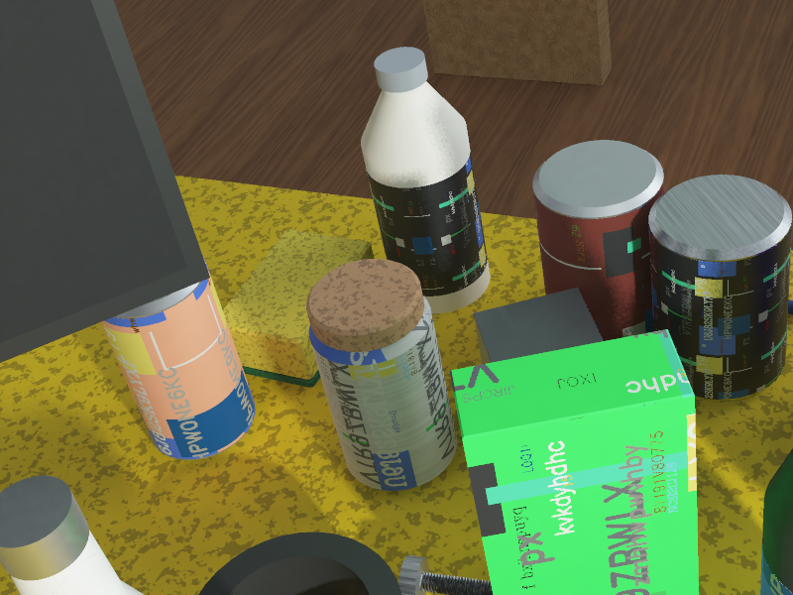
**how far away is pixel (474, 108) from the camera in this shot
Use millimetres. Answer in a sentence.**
It's roughly 2317 mm from the lens.

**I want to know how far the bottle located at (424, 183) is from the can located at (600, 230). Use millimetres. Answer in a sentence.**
They're about 114 mm apart.

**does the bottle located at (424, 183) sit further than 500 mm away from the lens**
yes

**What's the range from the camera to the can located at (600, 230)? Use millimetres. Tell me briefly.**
Maybe 671 mm.

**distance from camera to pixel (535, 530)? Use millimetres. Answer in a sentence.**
Its depth is about 487 mm.

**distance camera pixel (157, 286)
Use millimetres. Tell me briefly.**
Looks like 599 mm.

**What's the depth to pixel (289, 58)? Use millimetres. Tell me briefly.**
Close to 2600 mm.

